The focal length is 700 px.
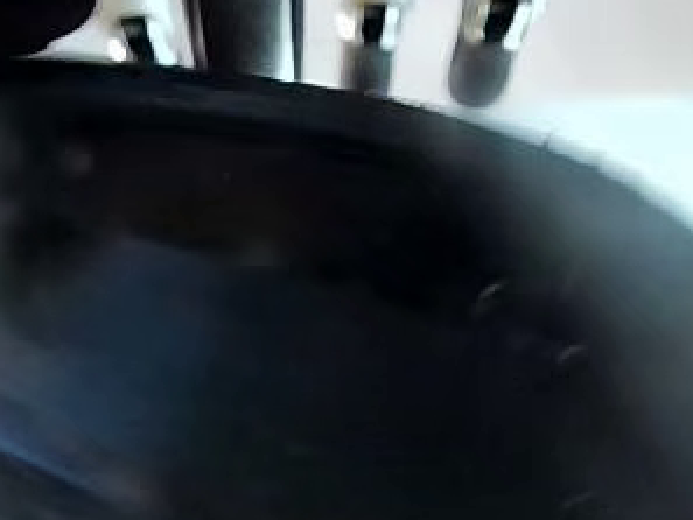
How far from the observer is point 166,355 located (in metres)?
0.067

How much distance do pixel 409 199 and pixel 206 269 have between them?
0.021m

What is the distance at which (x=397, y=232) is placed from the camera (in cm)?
7.0

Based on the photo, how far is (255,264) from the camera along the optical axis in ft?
0.217

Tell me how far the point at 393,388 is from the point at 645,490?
38 mm

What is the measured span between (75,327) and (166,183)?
1.7 cm

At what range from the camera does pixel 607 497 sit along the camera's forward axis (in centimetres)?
8.5

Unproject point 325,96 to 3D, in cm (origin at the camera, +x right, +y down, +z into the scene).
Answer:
(-0.2, -1.7, 7.1)

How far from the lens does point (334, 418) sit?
73mm

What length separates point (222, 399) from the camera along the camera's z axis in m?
0.067

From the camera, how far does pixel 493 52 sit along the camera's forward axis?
16.6 cm

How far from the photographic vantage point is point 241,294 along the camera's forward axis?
2.61 inches

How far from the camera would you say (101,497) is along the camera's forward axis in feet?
0.223

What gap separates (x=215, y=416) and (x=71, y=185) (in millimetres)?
26

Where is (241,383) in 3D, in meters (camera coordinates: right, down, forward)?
(-0.010, 0.012, 0.067)

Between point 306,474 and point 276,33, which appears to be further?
point 276,33

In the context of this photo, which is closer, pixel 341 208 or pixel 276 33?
pixel 341 208

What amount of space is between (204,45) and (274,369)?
0.206 ft

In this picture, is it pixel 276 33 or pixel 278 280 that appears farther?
pixel 276 33

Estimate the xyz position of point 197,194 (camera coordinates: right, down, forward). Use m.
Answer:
(-0.015, -0.006, 0.067)
